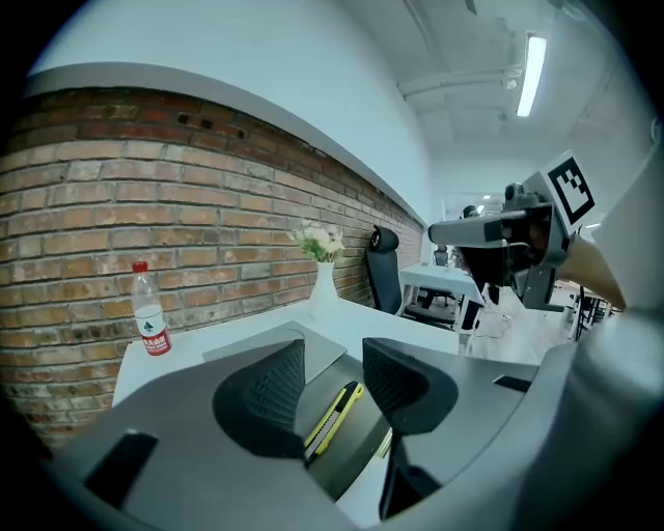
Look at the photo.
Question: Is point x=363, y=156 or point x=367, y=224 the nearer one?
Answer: point x=363, y=156

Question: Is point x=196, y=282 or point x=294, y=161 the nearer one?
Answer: point x=196, y=282

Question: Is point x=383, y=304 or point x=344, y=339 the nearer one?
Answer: point x=344, y=339

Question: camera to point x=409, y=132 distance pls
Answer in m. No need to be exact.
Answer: approximately 1.27 m

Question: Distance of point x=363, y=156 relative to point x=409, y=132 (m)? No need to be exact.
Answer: approximately 1.25 m

